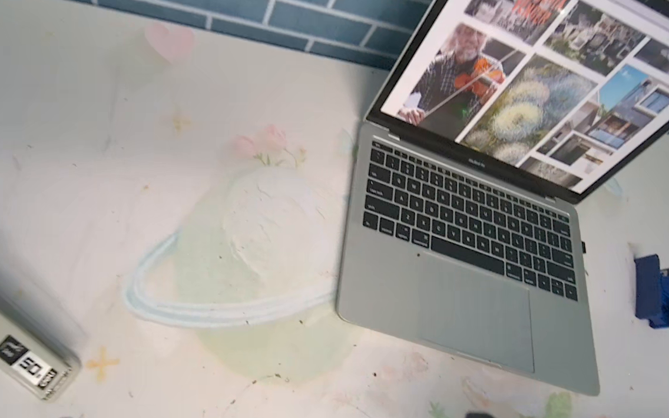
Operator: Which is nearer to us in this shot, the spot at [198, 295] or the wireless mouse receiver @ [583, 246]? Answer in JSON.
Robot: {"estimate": "spot at [198, 295]"}
